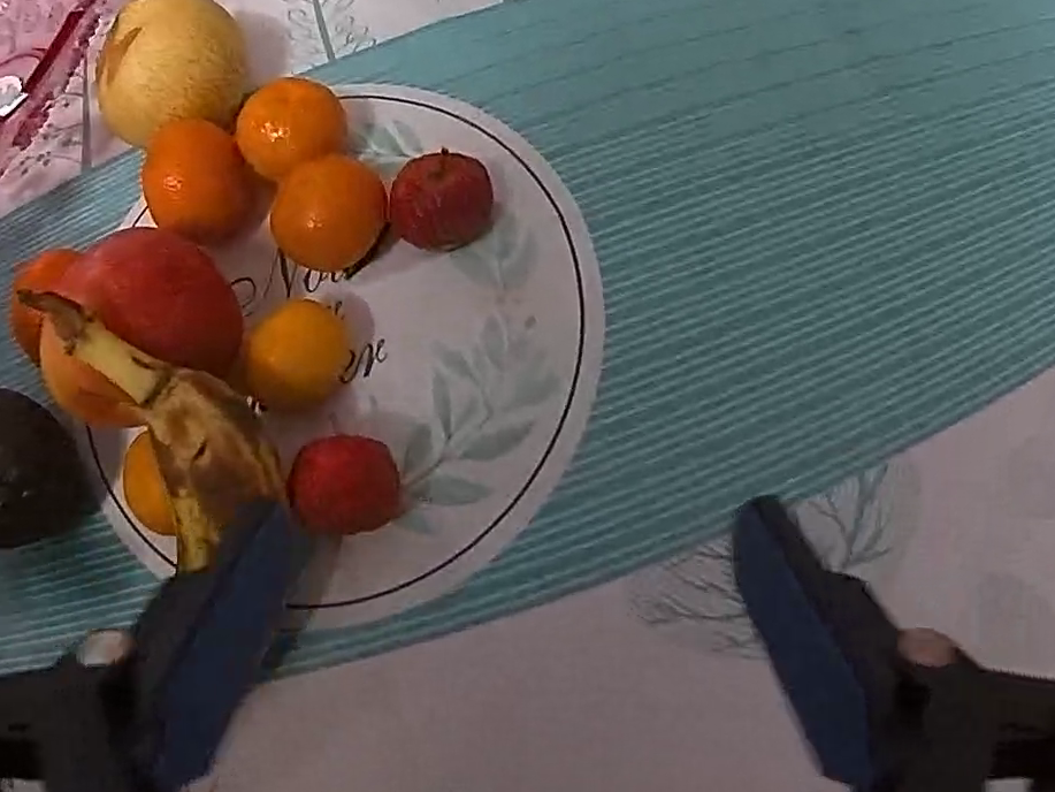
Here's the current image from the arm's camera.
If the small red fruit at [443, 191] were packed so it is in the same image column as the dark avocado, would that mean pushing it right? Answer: no
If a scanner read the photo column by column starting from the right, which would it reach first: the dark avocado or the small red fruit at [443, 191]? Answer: the small red fruit
